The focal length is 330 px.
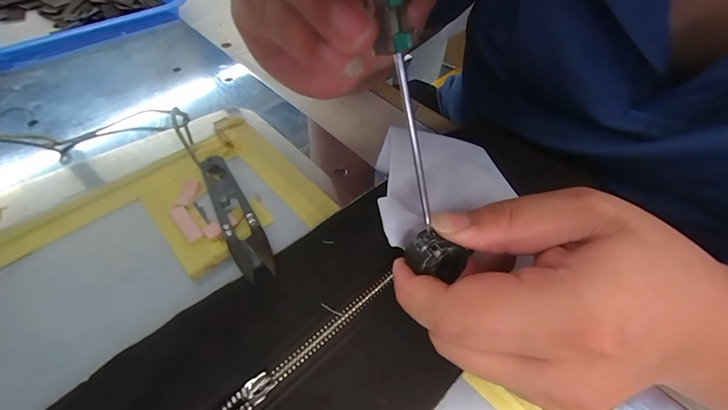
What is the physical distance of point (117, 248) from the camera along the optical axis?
0.668 feet

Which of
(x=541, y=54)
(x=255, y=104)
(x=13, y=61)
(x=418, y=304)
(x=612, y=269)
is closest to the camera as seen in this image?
(x=612, y=269)

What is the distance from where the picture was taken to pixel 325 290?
18.7 centimetres

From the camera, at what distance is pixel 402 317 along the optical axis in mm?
178

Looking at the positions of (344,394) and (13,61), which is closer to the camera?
(344,394)

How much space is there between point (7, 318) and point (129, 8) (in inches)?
15.99

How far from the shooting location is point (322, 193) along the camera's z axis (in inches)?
9.04

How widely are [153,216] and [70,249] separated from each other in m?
0.047

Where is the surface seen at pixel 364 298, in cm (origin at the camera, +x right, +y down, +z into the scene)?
(0.0, 5.2, 18.4)

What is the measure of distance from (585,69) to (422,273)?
196 mm

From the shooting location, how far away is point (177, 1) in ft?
1.288

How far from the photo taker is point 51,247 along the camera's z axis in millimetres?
199

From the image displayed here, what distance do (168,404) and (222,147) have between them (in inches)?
6.76

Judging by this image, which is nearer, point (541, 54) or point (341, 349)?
point (341, 349)

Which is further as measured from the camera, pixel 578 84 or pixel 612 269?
pixel 578 84

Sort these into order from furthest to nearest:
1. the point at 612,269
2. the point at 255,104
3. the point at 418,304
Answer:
1. the point at 255,104
2. the point at 418,304
3. the point at 612,269

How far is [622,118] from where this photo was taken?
0.229 m

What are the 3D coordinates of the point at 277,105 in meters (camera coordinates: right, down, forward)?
(-0.074, -0.086, 0.285)

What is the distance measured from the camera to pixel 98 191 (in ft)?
0.736

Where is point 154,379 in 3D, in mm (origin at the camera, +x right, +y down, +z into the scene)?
(-97, 81, 154)

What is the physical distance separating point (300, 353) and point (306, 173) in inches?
4.91

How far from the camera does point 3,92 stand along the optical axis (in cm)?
28.7

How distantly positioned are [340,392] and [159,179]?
19.0 cm
